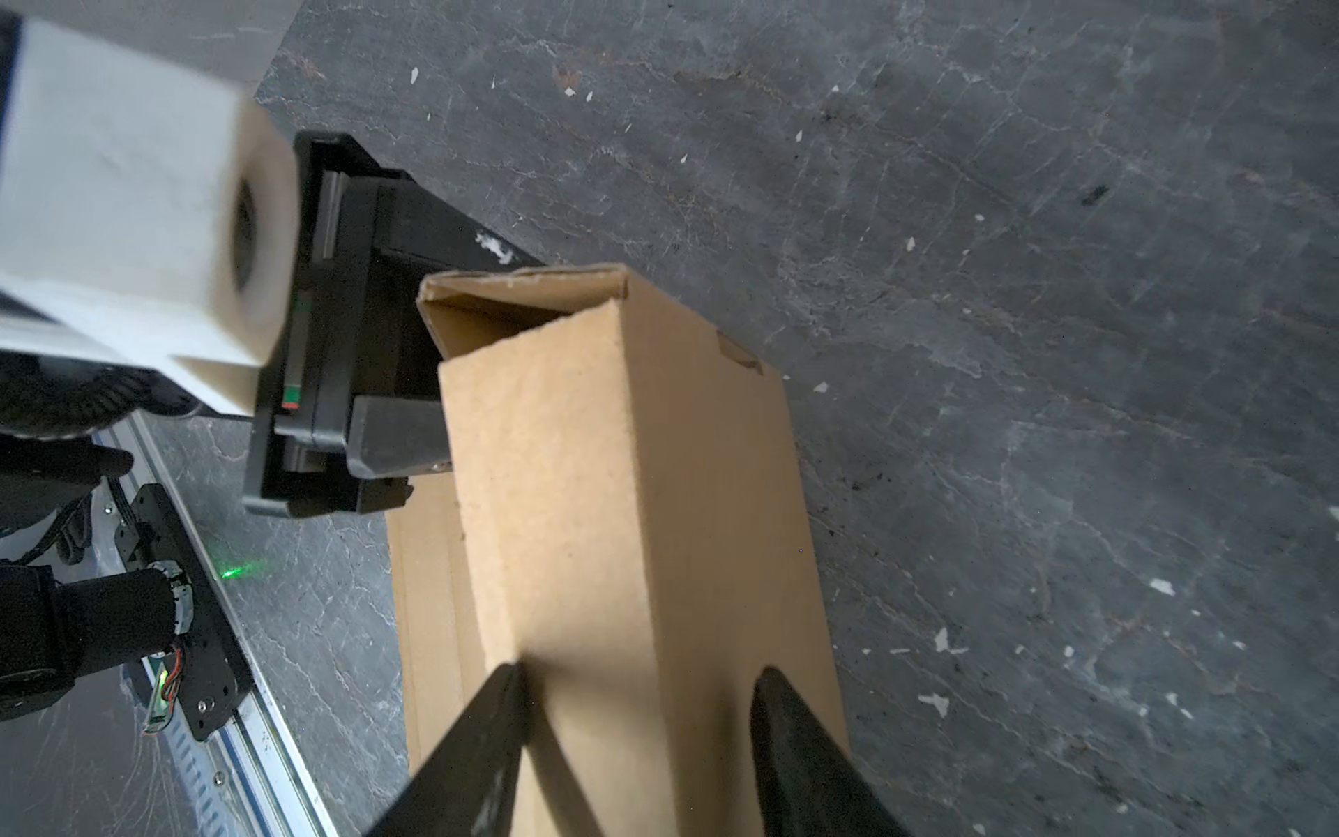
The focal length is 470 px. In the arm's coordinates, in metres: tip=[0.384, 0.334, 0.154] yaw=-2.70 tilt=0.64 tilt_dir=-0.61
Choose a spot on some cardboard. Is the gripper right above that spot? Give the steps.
Cardboard: pixel (639, 562)
Spot straight below the gripper: (636, 687)
Error right in the image ≈ 0.006 m
Error up in the image ≈ 0.027 m
Image right, in the arm's axes = (cos(yaw), sin(yaw)) = (cos(-2.70), sin(-2.70)) = (-0.904, -0.427)
Image up, in the arm's axes = (-sin(yaw), cos(yaw)) = (0.427, -0.904)
Move = error right * image right + error up * image up = 0.006 * (-0.904, -0.427) + 0.027 * (0.427, -0.904) = (0.006, -0.027) m
Goal = tip + move = (0.384, 0.334) + (0.006, -0.027) = (0.390, 0.307) m
Length of the move = sqrt(0.006^2 + (-0.027)^2) = 0.028 m
Lined up (within 0.02 m)? 0.028 >= 0.02, so no
